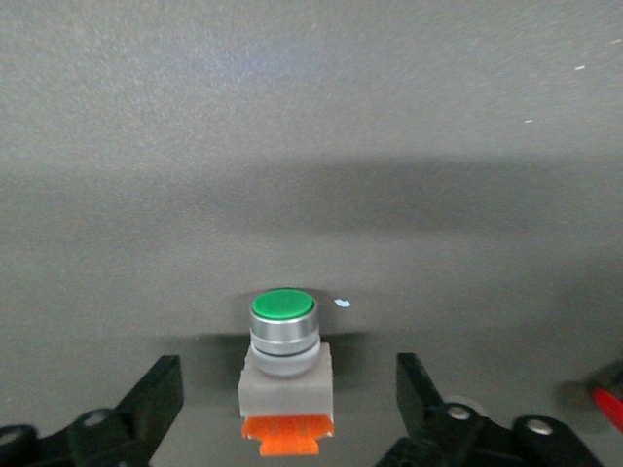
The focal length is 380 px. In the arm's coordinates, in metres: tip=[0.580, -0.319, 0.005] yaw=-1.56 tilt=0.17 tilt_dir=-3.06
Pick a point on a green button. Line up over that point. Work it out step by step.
Green button: at (282, 304)
Going straight down, the gripper lands at: (290, 380)
Offset right in the image ≈ -0.002 m
Offset up in the image ≈ 0.037 m
Image right, in the arm's axes = (cos(yaw), sin(yaw)) = (cos(-1.56), sin(-1.56)) = (0.011, -1.000)
Image up, in the arm's axes = (-sin(yaw), cos(yaw)) = (1.000, 0.011)
Move = offset right × image right + offset up × image up = -0.002 × (0.011, -1.000) + 0.037 × (1.000, 0.011) = (0.037, 0.002) m
Goal = tip + move = (0.580, -0.319) + (0.037, 0.002) = (0.617, -0.317) m
Distance to move = √(0.037² + 0.002²) = 0.037 m
Lined up before moving (within 0.02 m)? 0.037 ≥ 0.02, so no
